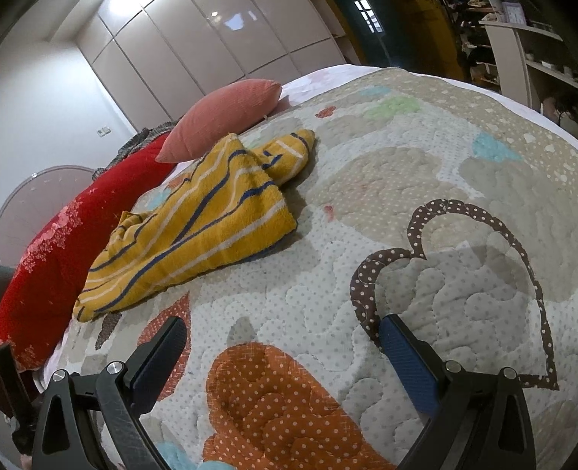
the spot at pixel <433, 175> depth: 0.149 metres
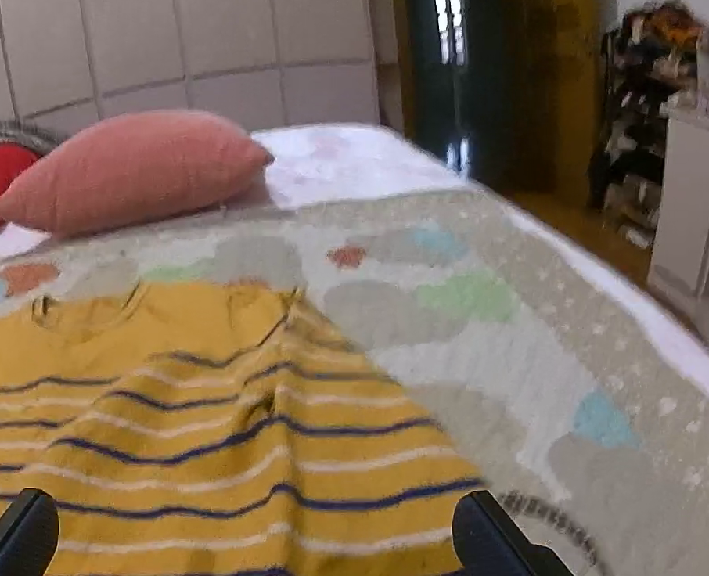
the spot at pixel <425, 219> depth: 0.594 metres
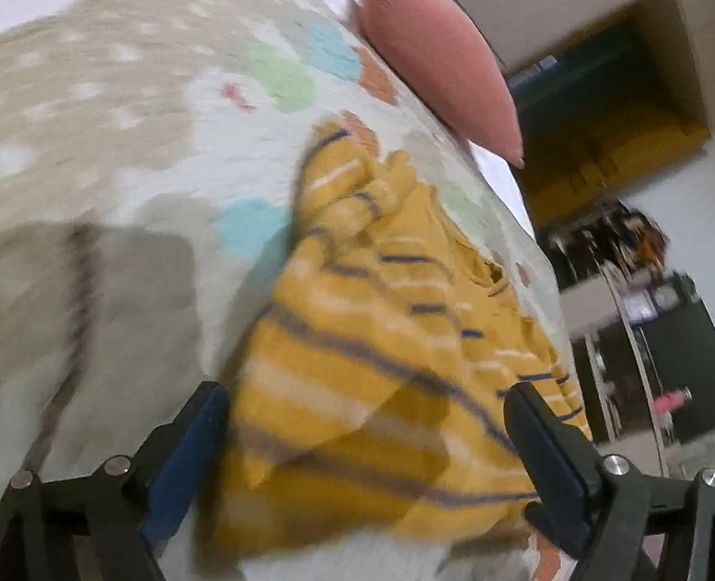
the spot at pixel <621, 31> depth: 2.078 metres
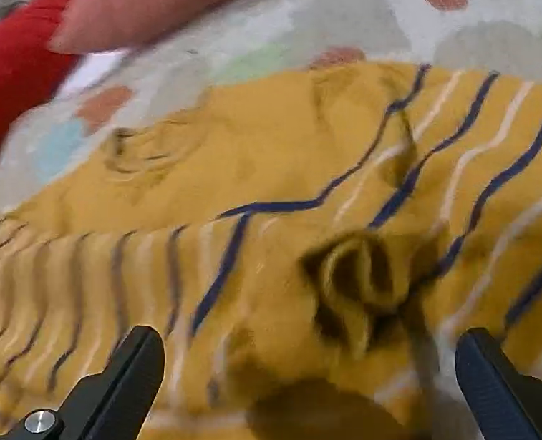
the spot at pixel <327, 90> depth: 0.266 metres
